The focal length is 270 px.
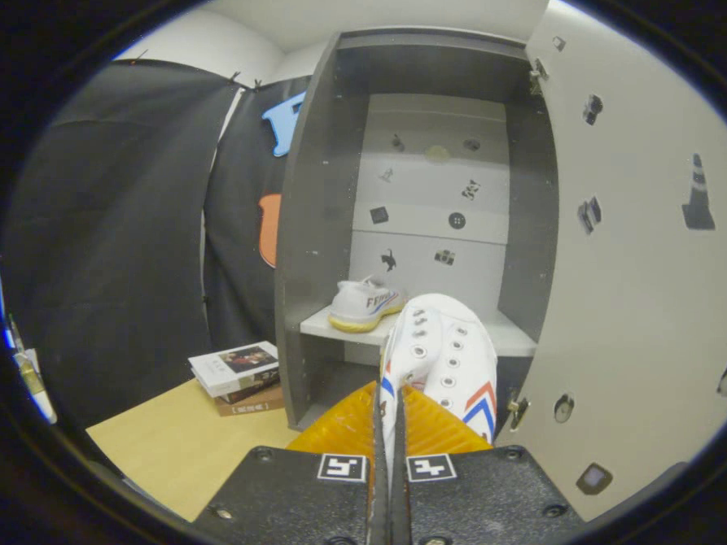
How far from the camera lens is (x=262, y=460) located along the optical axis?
0.195 ft

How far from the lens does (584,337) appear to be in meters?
0.181

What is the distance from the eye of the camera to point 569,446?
5.27 inches

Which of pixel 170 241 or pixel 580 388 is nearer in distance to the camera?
pixel 580 388

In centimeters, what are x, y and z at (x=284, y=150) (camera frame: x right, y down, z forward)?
(-30.4, -52.7, 88.0)

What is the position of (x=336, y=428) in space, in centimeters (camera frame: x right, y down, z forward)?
(-1.3, 7.3, 9.2)

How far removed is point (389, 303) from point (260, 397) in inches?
16.61

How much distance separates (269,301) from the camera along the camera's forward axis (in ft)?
2.949

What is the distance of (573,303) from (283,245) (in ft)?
1.147

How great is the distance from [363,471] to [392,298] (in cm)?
37.5

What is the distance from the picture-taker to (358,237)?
59.9 centimetres

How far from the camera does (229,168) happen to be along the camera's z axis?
2.909ft

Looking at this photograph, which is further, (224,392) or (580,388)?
(224,392)

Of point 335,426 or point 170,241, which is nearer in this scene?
point 335,426

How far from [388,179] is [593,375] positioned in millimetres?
563

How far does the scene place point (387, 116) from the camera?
0.560 meters

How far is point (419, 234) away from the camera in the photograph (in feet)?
1.848

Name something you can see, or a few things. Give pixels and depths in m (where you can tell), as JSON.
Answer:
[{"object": "wooden table", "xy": [181, 447]}, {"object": "white sneaker", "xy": [445, 354]}, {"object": "grey shoe cabinet", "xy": [319, 228], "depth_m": 0.425}]
